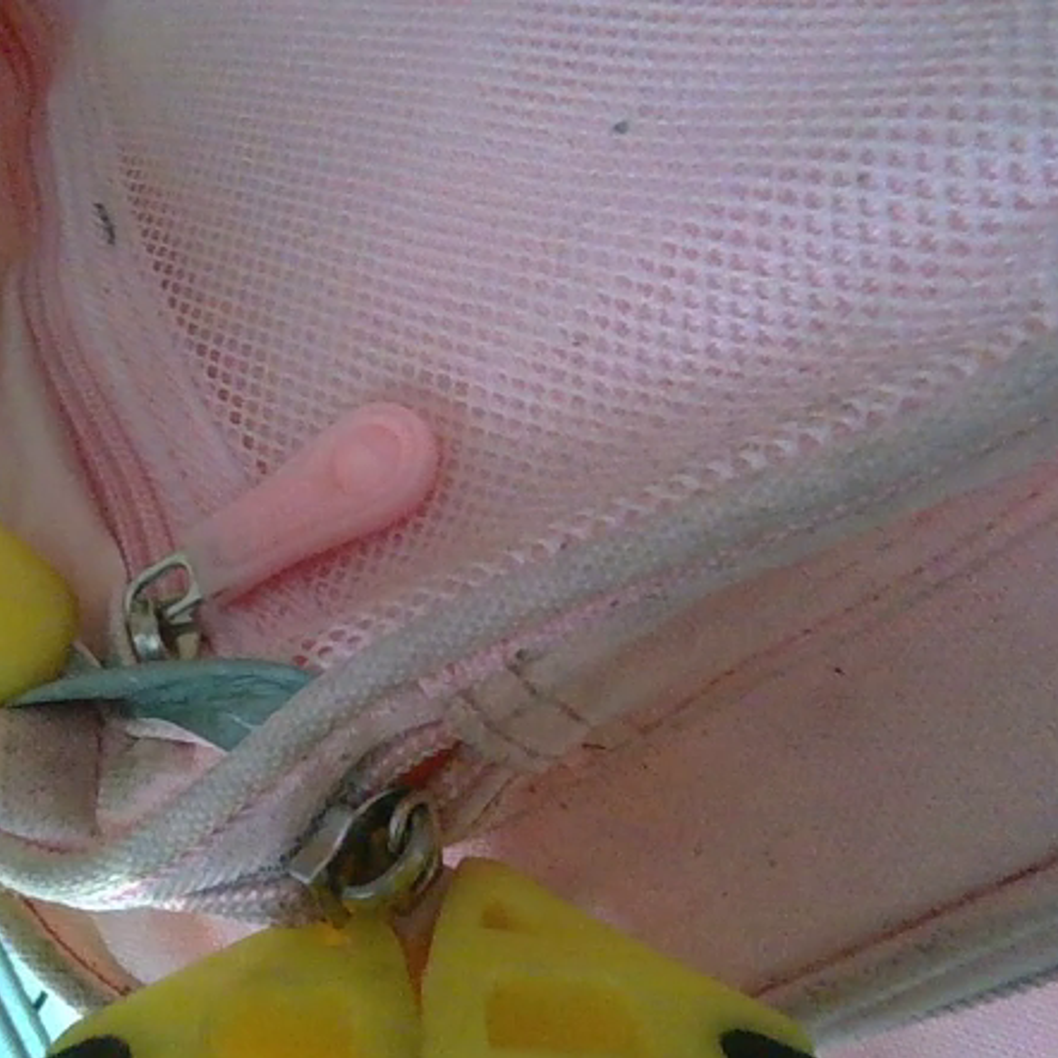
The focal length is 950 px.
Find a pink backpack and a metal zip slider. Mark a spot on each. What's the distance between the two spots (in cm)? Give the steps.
Pink backpack: pixel (678, 264), depth ~ 8.8 cm
Metal zip slider: pixel (372, 860), depth ~ 8.3 cm
Difference in the image plane ~ 6.1 cm
Depth difference = 8.8 - 8.3 = 0.5 cm
Distance = sqrt(difference in the image plane**2 + depth difference**2) = sqrt(6.1**2 + 0.5**2) = 6.1 cm
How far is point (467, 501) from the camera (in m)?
0.094
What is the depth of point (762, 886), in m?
0.101
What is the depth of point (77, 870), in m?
0.086
